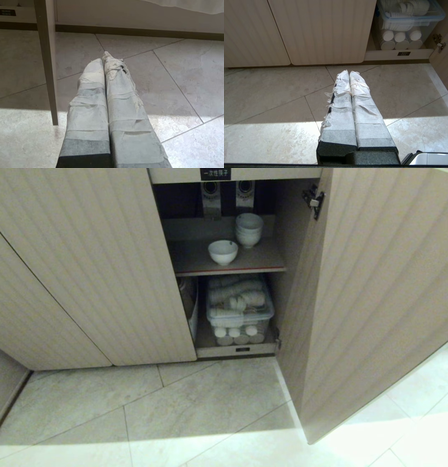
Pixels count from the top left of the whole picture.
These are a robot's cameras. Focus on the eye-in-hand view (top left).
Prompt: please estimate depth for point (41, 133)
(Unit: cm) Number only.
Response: 71.4

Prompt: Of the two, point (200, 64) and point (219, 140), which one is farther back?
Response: point (200, 64)

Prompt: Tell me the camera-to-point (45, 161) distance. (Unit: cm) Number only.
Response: 67.5

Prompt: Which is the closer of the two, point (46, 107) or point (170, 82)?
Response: point (46, 107)

